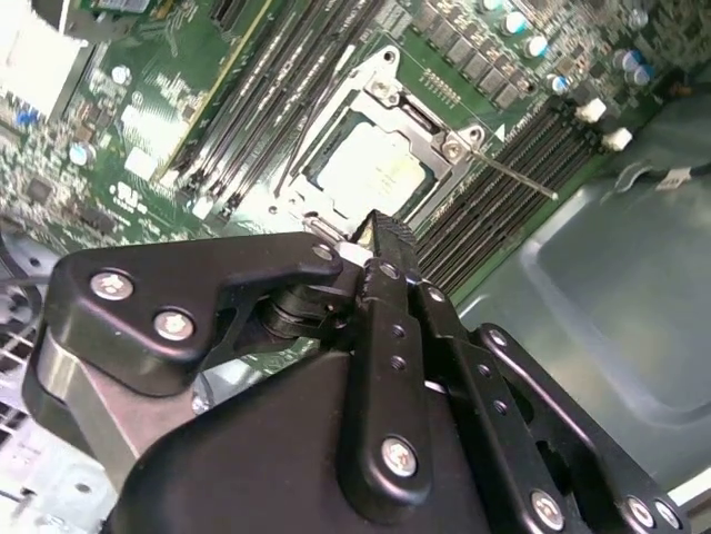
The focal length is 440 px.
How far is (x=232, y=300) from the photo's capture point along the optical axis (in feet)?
0.304

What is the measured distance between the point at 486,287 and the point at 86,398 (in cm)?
22.0

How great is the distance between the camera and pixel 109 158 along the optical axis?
223 millimetres

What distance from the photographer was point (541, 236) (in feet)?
0.793

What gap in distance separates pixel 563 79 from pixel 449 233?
9.1 centimetres

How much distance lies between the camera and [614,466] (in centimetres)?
9.1

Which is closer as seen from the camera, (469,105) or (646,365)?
(646,365)

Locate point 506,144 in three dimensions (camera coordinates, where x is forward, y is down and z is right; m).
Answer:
(0.223, -0.061, 0.077)

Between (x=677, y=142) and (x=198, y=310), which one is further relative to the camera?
(x=677, y=142)

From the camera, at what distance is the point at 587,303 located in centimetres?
19.0

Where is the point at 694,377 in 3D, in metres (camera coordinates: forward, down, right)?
(0.135, 0.035, 0.106)

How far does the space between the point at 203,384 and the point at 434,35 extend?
0.260m

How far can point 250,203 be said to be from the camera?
234 millimetres

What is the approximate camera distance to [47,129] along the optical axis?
0.709 ft

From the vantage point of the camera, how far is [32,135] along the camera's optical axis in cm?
21.8

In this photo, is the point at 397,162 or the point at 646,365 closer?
the point at 646,365

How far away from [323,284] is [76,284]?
0.058 metres

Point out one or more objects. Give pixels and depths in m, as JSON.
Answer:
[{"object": "cpu", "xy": [370, 167], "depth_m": 0.220}, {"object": "thin metal lever", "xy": [516, 178], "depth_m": 0.227}]
